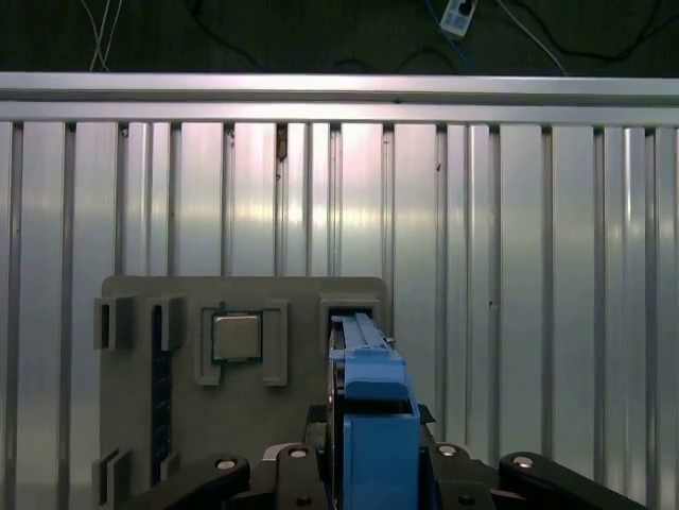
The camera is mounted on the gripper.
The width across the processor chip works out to 33 mm.
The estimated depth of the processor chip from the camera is 293 mm.
